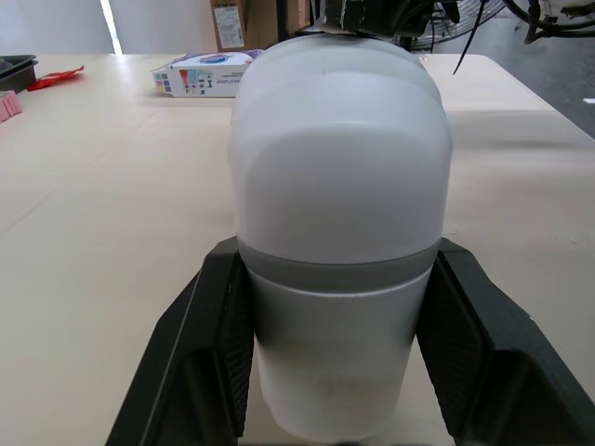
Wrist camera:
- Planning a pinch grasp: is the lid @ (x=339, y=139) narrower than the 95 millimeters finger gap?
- yes
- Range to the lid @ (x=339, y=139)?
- 2.3 inches
